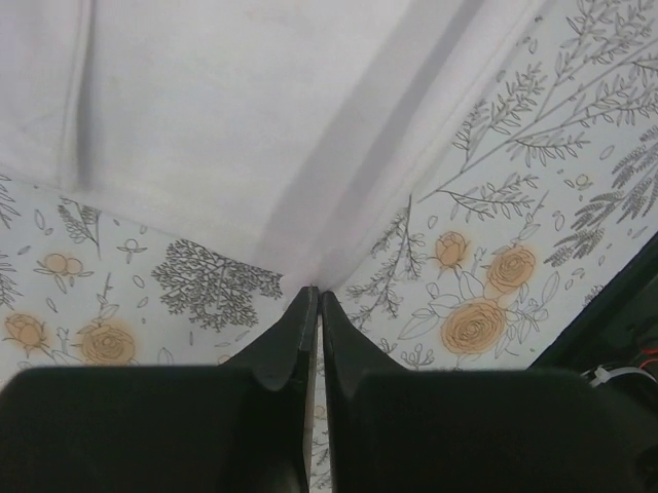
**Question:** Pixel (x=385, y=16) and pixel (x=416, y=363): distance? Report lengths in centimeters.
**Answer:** Around 18 cm.

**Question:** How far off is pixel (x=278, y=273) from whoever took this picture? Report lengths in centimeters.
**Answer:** Around 20 cm.

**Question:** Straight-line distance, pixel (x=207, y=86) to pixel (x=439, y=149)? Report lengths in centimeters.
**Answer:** Around 11 cm.

